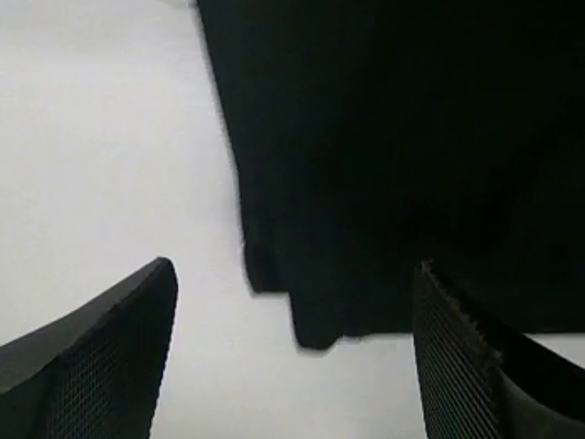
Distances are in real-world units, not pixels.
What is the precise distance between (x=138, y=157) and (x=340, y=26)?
81 mm

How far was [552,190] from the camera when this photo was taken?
0.182 m

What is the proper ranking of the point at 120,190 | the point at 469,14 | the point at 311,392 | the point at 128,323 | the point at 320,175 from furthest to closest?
1. the point at 311,392
2. the point at 120,190
3. the point at 320,175
4. the point at 469,14
5. the point at 128,323

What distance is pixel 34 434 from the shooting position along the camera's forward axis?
3.08 inches

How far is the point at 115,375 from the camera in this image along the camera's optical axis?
10.8cm

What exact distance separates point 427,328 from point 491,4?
82mm

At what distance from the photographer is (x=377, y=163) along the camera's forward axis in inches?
7.44

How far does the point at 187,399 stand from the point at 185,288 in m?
0.067

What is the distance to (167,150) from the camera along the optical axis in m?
0.207

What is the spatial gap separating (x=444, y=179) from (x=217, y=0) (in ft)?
0.261

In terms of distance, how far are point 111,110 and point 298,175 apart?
0.060 metres

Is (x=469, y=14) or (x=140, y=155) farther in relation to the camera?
(x=140, y=155)

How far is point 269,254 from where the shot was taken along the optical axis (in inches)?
8.69

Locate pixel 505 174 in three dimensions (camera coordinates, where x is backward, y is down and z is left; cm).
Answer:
(-18.2, -1.3, -5.9)

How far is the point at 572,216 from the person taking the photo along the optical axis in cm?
18.6

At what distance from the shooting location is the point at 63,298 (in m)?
0.262

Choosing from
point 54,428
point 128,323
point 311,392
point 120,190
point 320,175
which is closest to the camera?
point 54,428

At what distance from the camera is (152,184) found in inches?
8.51

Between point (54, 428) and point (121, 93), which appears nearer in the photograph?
point (54, 428)

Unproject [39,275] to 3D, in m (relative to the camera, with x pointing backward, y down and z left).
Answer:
(-0.256, 0.021, 0.097)

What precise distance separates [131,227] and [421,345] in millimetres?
130

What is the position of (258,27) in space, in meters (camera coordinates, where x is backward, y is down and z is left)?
(-0.173, -0.051, 0.009)
